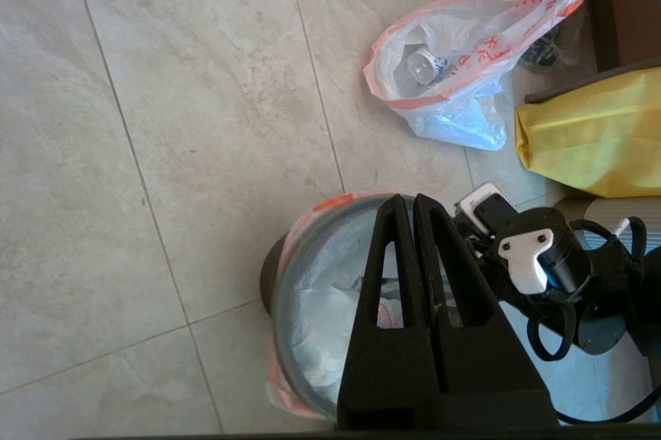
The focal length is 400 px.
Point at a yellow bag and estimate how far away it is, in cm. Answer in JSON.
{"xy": [627, 135], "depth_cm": 76.0}
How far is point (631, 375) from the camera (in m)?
1.162
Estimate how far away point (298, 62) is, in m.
0.693
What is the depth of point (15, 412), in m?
0.509
